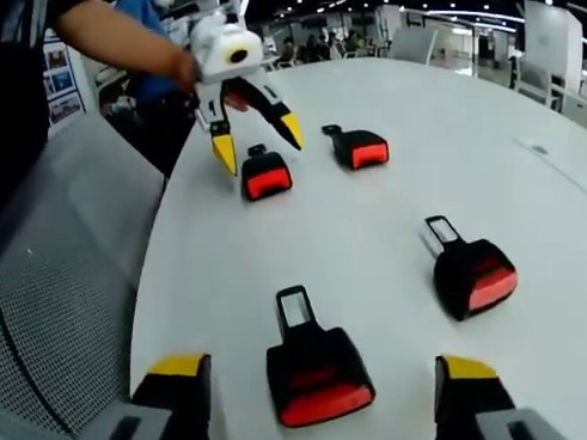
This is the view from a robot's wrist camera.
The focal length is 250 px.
Give the depth of point (291, 427) relative to the camera.
1: 9 cm
2: 4 cm
1: 9 cm
Give the depth of point (224, 81) relative to the camera.
1: 28 cm
2: 46 cm
3: 74 cm
1: 28 cm
Give the depth of point (478, 349) relative to the camera.
1: 4 cm
2: 2 cm
3: 11 cm
4: 6 cm
3: 11 cm
Give the depth of point (325, 315) relative to the camera.
1: 33 cm
2: 15 cm
3: 23 cm
2: 15 cm
Give the depth of point (207, 72) relative to the camera.
1: 14 cm
2: 8 cm
3: 24 cm
3: 24 cm
Give the depth of point (475, 220) relative to the camera.
1: 9 cm
2: 19 cm
2: 19 cm
Camera distance of point (283, 133)?
1: 7 cm
2: 30 cm
3: 3 cm
4: 14 cm
2: 30 cm
What is the Euclidean distance between point (207, 72) and point (283, 133)?
1: 5 cm
2: 19 cm
3: 8 cm
4: 12 cm
4: 12 cm
